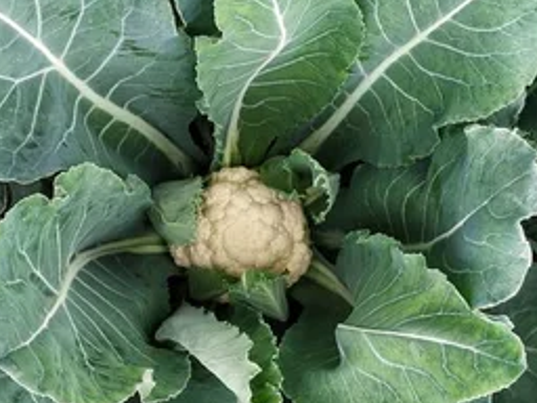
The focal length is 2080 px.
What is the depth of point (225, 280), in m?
1.893
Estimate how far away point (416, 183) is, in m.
1.861
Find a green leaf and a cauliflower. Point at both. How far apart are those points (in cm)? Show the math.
Green leaf: pixel (393, 345), depth: about 174.9 cm
Cauliflower: pixel (248, 229), depth: about 185.4 cm
Offset in the image plane: about 15.5 cm
Depth offset = 185.4 - 174.9 = 10.5 cm
Total distance = sqrt(offset in the image plane^2 + depth offset^2) = sqrt(15.5^2 + 10.5^2) = 18.7 cm
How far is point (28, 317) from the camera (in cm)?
169.8
